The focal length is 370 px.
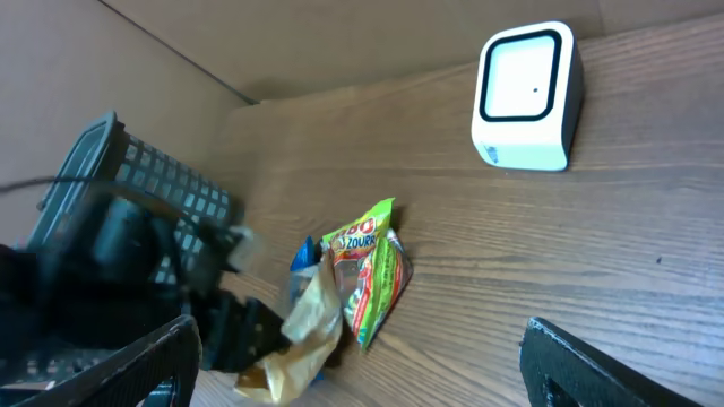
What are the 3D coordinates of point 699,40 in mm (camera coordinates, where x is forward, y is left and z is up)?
(332, -311, 147)

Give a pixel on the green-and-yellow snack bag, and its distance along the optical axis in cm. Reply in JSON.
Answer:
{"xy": [371, 269], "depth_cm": 41.7}

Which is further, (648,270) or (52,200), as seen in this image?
(52,200)

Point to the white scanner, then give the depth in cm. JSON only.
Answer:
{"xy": [526, 96], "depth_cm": 34.5}

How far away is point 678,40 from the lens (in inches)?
13.53

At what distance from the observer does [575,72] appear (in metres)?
0.338

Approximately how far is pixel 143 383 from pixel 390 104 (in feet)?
1.800

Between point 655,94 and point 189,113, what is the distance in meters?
0.984

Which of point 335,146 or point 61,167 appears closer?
point 335,146

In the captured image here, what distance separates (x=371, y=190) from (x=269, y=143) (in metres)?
0.345

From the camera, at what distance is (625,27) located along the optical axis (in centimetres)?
37.4

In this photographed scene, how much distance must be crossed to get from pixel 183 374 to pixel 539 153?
1.155ft

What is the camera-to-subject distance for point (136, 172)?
1.894 feet

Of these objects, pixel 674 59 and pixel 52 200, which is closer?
pixel 674 59

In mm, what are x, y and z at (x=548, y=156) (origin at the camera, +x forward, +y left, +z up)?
(352, -182, 44)

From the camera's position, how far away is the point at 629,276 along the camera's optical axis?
0.301m

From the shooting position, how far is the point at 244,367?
327mm

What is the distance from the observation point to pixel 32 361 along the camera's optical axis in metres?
0.235

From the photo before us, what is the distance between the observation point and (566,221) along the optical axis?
0.349m
